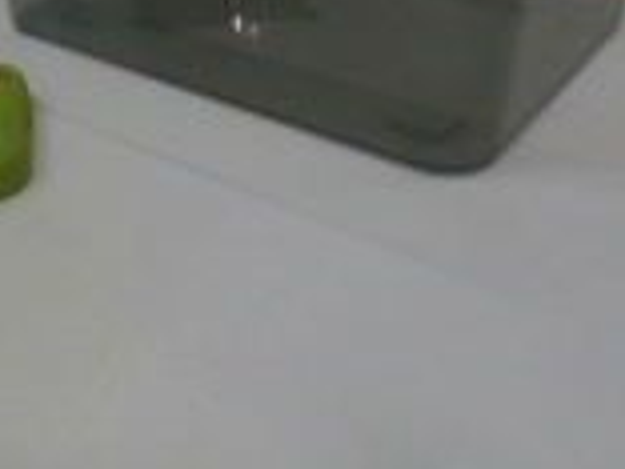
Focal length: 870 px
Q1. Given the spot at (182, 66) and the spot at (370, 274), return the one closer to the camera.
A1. spot at (370, 274)

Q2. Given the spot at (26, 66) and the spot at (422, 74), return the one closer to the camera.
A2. spot at (422, 74)

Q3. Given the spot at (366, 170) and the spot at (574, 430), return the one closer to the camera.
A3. spot at (574, 430)

